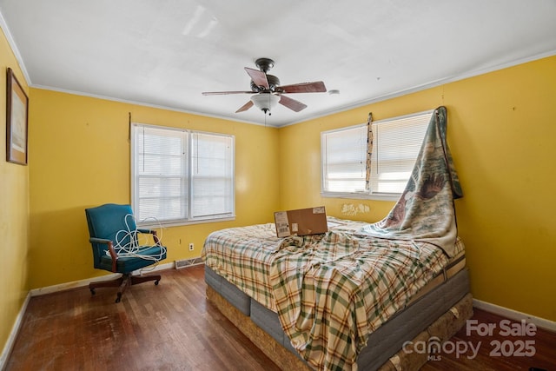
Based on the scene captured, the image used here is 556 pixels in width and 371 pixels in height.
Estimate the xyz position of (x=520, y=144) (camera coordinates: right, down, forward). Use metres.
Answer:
(2.35, -0.40, 2.44)

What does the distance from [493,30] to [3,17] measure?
3658 millimetres

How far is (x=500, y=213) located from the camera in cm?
256

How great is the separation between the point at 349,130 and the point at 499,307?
9.06ft

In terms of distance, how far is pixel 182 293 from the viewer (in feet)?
10.1

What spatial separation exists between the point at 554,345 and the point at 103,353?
368cm

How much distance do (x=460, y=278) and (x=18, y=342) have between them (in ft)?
13.2

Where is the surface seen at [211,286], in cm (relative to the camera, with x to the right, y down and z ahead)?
(-72, 110, 274)

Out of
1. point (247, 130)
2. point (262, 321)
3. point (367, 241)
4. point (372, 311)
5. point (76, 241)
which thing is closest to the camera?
point (372, 311)

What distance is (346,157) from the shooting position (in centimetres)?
401

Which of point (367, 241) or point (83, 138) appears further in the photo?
point (83, 138)

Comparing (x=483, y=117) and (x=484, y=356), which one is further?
(x=483, y=117)

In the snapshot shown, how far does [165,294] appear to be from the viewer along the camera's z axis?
3033 millimetres

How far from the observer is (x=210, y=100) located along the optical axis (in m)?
3.60

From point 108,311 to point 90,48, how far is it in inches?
102

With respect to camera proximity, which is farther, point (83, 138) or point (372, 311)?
point (83, 138)

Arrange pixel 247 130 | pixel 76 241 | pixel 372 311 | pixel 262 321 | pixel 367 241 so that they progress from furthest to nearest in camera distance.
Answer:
1. pixel 247 130
2. pixel 76 241
3. pixel 367 241
4. pixel 262 321
5. pixel 372 311

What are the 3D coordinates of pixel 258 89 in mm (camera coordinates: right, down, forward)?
(-188, -927, 2420)

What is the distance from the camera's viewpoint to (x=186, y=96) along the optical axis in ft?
11.2

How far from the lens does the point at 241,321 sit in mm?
2254

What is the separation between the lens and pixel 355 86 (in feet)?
10.3

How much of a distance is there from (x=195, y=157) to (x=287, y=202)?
1.98 metres

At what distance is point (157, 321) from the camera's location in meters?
2.47
